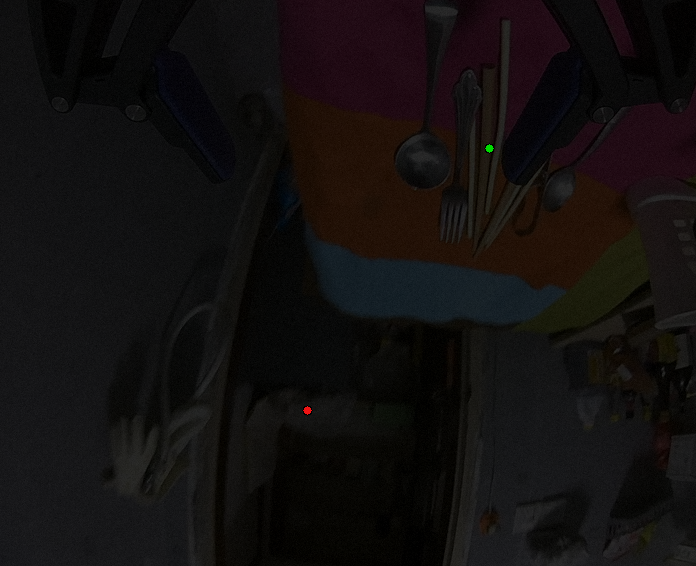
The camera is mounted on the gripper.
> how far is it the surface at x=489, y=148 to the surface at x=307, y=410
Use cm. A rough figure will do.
Around 120 cm.
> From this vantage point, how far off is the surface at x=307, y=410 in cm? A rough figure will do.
Around 120 cm.
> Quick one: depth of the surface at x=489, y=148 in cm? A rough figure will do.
Around 20 cm.
